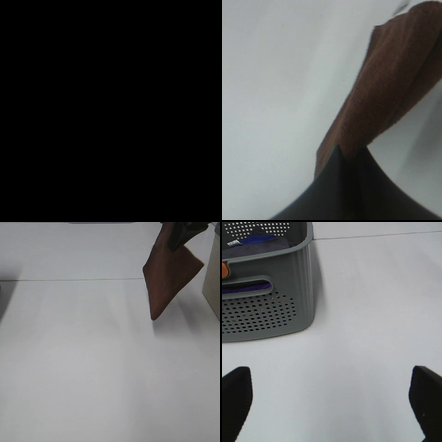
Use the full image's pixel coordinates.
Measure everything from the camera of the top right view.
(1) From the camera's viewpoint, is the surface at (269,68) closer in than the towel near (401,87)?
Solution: No
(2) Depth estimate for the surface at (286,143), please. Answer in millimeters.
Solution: 359 mm, roughly.
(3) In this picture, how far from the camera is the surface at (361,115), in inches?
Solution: That's 4.1 in.
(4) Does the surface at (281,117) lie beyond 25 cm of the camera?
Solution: Yes
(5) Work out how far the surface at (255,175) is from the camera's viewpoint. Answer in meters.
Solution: The surface at (255,175) sits about 0.365 m away.
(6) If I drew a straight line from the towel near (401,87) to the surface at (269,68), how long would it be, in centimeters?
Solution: 30.3 cm or so.
